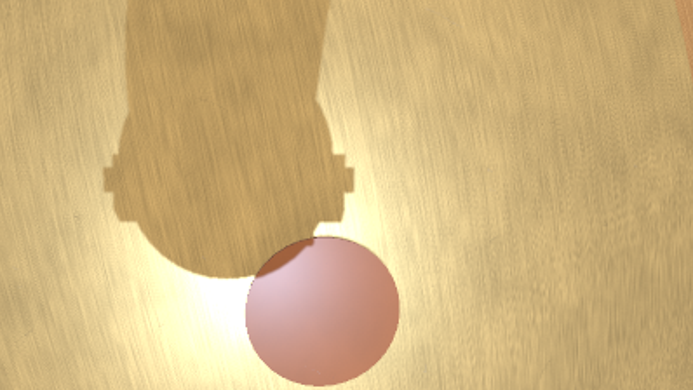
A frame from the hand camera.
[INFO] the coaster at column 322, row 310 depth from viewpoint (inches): 11.4
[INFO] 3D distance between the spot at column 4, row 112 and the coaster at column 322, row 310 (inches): 9.0
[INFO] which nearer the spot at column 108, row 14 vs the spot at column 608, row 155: spot at column 108, row 14
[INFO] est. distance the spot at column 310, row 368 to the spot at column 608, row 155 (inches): 9.6
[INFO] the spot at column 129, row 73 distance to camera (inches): 10.5
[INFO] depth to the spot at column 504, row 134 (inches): 12.0
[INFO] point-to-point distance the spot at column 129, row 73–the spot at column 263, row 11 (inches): 3.4
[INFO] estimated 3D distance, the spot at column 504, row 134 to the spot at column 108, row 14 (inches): 9.8
